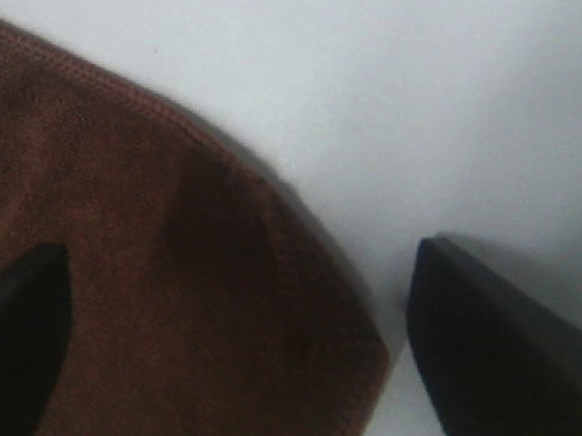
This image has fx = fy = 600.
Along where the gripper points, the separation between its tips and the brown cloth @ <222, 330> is 0.5 in.
